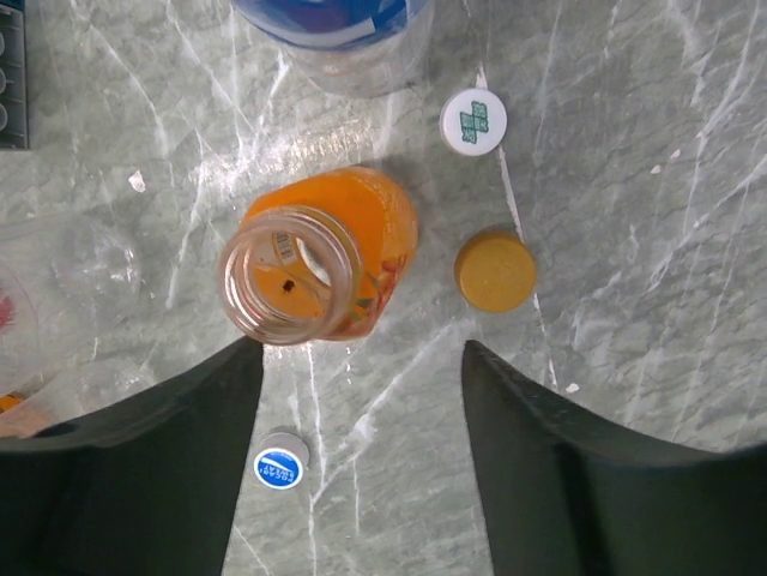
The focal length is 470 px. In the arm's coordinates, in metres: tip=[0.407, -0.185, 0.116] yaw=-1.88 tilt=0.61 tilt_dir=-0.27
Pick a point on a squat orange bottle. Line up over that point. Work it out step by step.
Squat orange bottle: pixel (374, 226)
Where the gripper would land: (378, 273)
Offset right in the image ~ 0.003 m
Offset up in the image ~ 0.037 m
Image right, in the arm's axes = (cos(yaw), sin(yaw)) = (cos(-1.88), sin(-1.88)) = (-0.304, -0.953)
Image up, in the arm's axes = (-sin(yaw), cos(yaw)) = (0.953, -0.304)
Move = offset right * image right + offset up * image up = 0.003 * (-0.304, -0.953) + 0.037 * (0.953, -0.304) = (0.034, -0.014) m
Goal = tip + move = (0.407, -0.185) + (0.034, -0.014) = (0.441, -0.199) m
Distance to move = sqrt(0.034**2 + (-0.014)**2) = 0.037 m
Lined up to begin with (within 0.02 m)? 0.037 >= 0.02, so no
